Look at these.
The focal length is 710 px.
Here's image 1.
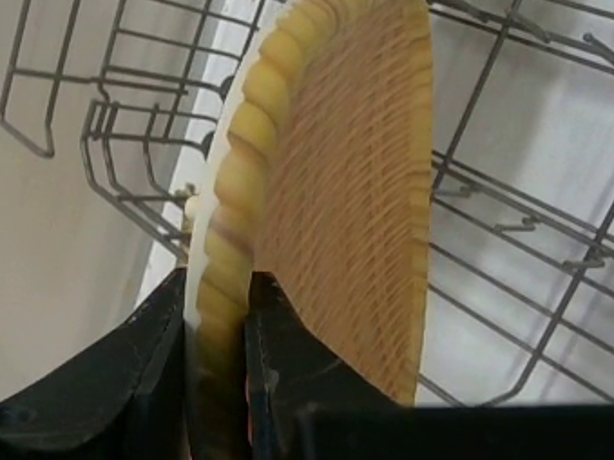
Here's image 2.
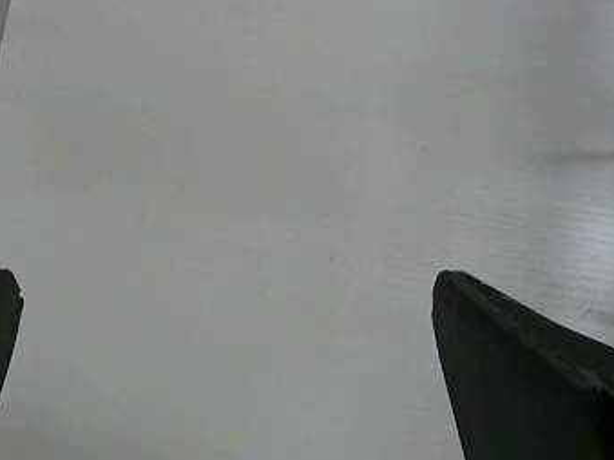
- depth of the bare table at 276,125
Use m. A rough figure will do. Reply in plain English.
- Around 0.38m.
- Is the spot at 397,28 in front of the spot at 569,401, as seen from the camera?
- no
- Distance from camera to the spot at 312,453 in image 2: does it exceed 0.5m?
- no
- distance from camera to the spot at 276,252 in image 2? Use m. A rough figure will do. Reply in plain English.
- Looks like 0.37m.
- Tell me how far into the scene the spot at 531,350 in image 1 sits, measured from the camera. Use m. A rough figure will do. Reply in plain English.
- Roughly 0.47m.
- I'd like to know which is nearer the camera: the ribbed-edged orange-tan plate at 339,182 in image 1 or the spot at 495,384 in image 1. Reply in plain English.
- That's the ribbed-edged orange-tan plate at 339,182 in image 1.
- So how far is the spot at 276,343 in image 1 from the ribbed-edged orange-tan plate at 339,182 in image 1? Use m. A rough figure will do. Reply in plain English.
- roughly 0.12m
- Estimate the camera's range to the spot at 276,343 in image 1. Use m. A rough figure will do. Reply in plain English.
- Somewhere near 0.10m.
